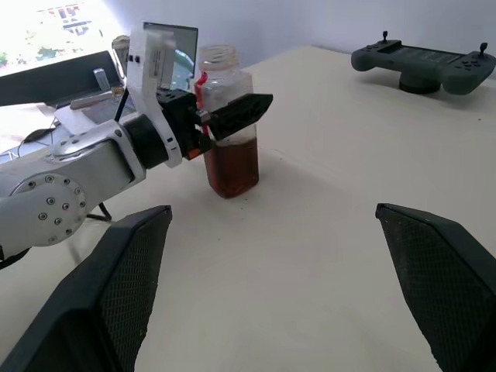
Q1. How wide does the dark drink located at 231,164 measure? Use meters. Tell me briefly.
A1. Roughly 0.062 meters.

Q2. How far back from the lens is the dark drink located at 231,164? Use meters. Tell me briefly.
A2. 0.347 meters from the camera.

